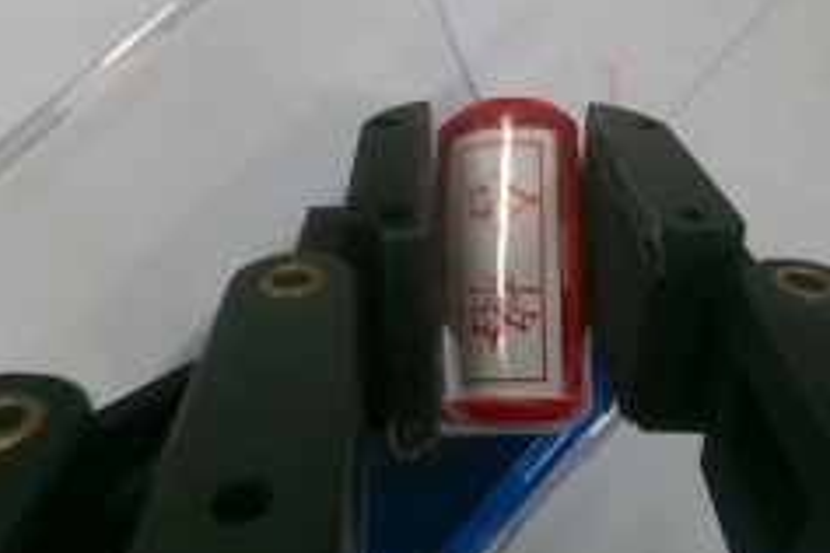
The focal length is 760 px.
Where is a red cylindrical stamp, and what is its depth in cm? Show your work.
Location: (509, 201)
Edges: (505, 99), (518, 420)
Size in the image = √((518 − 505)² + (420 − 99)²) = 321 px
Actual size ≈ 4.5 cm
Distance from the camera = focal length × actual size ÷ size in the image = 760 × 4.5 ÷ 321 = 10.7 cm
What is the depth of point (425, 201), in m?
0.091
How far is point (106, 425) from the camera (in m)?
0.072
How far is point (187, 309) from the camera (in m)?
0.225
